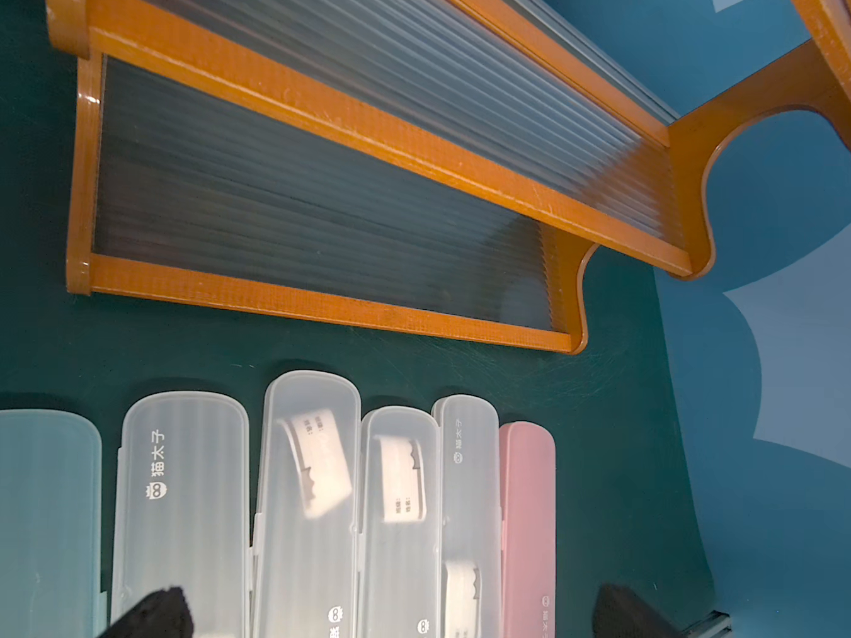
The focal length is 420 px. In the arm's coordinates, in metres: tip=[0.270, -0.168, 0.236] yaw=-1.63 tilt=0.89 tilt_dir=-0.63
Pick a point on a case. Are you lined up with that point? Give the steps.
Case: pixel (528, 446)
Going straight down, the gripper lands at: (207, 503)
Offset right in the image ≈ 0.306 m
Offset up in the image ≈ 0.034 m
Image right, in the arm's axes = (cos(yaw), sin(yaw)) = (cos(-1.63), sin(-1.63)) = (-0.059, -0.998)
Image up, in the arm's axes = (-sin(yaw), cos(yaw)) = (0.998, -0.059)
Move = offset right × image right + offset up × image up = 0.306 × (-0.059, -0.998) + 0.034 × (0.998, -0.059) = (0.016, -0.307) m
Target = tip + move = (0.270, -0.168) + (0.016, -0.307) = (0.286, -0.475) m
Distance to move = √(0.016² + (-0.307)²) = 0.307 m
Lined up (within 0.02 m)? 0.307 ≥ 0.02, so no
